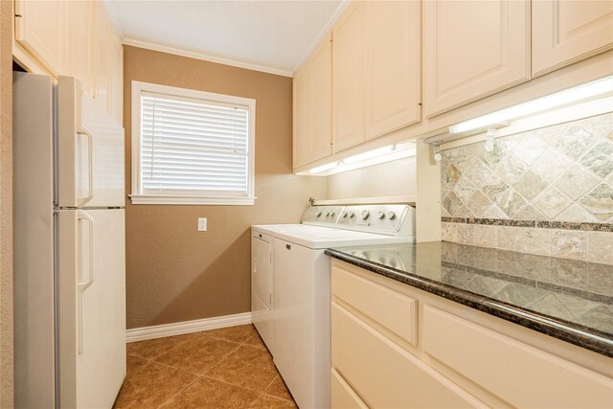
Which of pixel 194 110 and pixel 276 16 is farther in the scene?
pixel 194 110

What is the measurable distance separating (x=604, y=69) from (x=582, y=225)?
22.6 inches

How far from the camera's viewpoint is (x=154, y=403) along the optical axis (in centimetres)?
158

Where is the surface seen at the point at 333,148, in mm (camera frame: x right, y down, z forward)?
(197, -401, 2006)

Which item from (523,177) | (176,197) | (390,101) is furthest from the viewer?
(176,197)

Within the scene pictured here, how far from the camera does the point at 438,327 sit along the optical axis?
77 cm

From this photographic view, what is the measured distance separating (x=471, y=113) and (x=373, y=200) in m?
0.95

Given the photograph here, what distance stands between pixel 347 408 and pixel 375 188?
1.47 meters

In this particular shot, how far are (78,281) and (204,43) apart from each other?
2.04 meters

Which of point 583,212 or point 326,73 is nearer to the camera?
point 583,212

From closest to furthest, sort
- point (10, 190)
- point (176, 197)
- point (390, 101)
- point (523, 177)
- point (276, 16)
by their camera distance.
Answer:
1. point (10, 190)
2. point (523, 177)
3. point (390, 101)
4. point (276, 16)
5. point (176, 197)

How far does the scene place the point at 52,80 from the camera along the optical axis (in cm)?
103

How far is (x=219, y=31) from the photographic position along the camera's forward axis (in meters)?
2.13

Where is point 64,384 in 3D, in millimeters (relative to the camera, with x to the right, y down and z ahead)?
(-908, 676, 1043)

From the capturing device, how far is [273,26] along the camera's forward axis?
207 centimetres

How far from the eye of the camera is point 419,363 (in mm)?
830

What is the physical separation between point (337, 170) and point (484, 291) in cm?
204

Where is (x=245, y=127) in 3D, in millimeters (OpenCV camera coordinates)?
(-584, -736, 2670)

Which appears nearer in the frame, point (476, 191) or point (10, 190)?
point (10, 190)

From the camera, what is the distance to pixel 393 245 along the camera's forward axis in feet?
4.76

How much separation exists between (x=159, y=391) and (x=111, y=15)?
251cm

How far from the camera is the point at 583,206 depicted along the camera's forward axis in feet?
3.32

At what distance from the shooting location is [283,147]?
2.79 meters
